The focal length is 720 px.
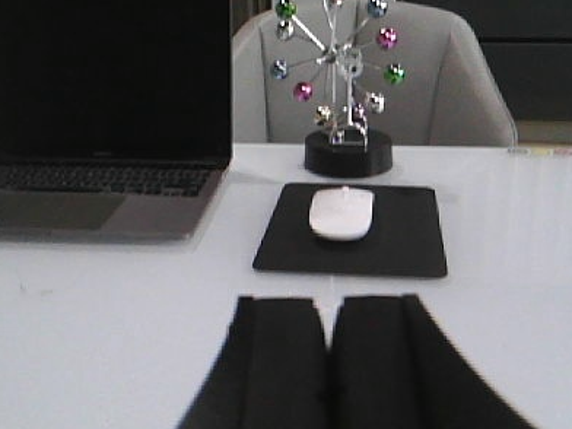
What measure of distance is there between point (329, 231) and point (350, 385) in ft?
1.730

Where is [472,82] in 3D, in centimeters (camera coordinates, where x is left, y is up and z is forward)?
(-25.3, 17.9, 95.8)

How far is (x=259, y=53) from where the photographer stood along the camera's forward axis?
1053mm

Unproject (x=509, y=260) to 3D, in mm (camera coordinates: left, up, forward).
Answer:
(-190, -39, 608)

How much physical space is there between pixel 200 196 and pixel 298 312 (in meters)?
0.622

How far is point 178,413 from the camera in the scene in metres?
0.440

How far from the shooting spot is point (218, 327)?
0.523m

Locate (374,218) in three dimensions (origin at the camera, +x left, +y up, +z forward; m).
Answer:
(-0.085, -0.004, 0.690)

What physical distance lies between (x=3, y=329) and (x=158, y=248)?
0.151 metres

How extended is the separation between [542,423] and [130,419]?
0.238 metres

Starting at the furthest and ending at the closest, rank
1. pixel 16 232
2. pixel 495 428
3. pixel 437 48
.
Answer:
pixel 437 48 → pixel 16 232 → pixel 495 428

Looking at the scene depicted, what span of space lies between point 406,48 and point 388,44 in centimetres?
29.2

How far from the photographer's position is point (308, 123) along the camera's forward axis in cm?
105.8

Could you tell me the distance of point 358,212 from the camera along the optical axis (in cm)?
64.5

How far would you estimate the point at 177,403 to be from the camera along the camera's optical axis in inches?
17.67

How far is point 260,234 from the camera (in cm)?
66.6

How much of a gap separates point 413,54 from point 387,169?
0.923 ft

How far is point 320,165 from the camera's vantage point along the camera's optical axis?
31.90 inches

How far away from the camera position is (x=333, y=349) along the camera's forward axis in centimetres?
10.9

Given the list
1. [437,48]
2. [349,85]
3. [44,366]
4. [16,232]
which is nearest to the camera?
[44,366]

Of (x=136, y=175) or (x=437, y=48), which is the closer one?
(x=136, y=175)

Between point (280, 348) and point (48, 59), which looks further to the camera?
point (48, 59)

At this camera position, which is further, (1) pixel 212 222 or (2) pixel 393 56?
(2) pixel 393 56
